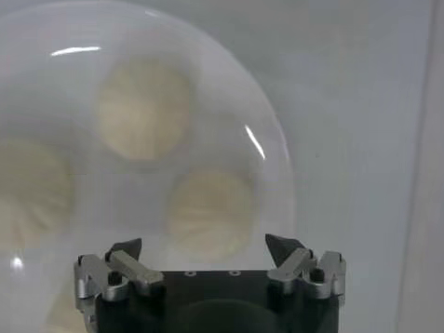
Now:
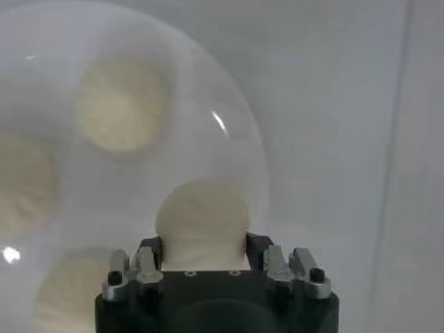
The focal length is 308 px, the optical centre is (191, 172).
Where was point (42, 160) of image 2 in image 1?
[58, 167]
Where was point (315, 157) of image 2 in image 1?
[338, 169]
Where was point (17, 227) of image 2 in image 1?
[29, 239]
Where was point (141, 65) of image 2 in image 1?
[165, 69]
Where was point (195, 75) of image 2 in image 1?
[221, 81]
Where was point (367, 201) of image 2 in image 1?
[390, 215]
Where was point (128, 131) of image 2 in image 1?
[149, 138]
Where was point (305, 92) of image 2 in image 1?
[329, 101]
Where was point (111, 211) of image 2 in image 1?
[129, 223]
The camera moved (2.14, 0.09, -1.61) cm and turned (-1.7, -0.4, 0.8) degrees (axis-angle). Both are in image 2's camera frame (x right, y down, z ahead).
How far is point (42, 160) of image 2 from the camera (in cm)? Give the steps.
Same point in image 1: (58, 167)
Lens distortion: small
Corrected for the turn = (58, 167) rotated by (1.7, 0.4, -0.8) degrees = (60, 160)
Disparity in x = 60 − 42 = 18 px
Pixels from centre = 60 − 191 = -131 px
Depth = (focal length × move right − pixels from centre × move ahead) / disparity = (308 × 2.14 − (-131) × (-1.61)) / 18 = (659.12 − 210.91) / 18 = 448.21 / 18 = 24.9 cm
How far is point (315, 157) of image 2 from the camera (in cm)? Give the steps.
Same point in image 1: (338, 169)
Lens distortion: small
Corrected for the turn = (338, 169) rotated by (1.7, 0.4, -0.8) degrees = (341, 158)
Disparity in x = 341 − 315 = 26 px
Pixels from centre = 341 − 191 = 150 px
Depth = (focal length × move right − pixels from centre × move ahead) / disparity = (308 × 2.14 − 150 × (-1.61)) / 26 = (659.12 − (-241.5)) / 26 = 900.62 / 26 = 34.6 cm
